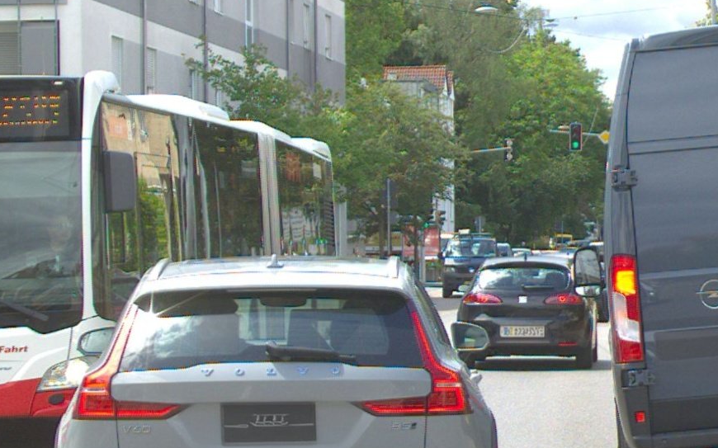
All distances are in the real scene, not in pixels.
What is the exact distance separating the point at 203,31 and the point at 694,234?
55246 mm

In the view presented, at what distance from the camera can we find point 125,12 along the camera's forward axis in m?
63.3

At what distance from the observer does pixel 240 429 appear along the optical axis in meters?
11.0

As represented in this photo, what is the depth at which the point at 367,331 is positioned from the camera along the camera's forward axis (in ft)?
42.0

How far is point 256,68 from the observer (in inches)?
2758

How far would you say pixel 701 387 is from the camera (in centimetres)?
1564

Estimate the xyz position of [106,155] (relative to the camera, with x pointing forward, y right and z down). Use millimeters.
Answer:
(22195, -1968, -529)

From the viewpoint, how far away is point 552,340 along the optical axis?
3506 cm

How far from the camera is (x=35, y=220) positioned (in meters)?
23.2

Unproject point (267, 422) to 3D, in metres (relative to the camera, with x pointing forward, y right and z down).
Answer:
(10.97, -0.35, 0.76)

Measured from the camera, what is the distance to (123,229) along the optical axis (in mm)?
21965

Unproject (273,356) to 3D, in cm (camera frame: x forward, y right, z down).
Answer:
(1306, -39, 61)

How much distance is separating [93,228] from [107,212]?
0.77 ft

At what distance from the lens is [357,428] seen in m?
11.0
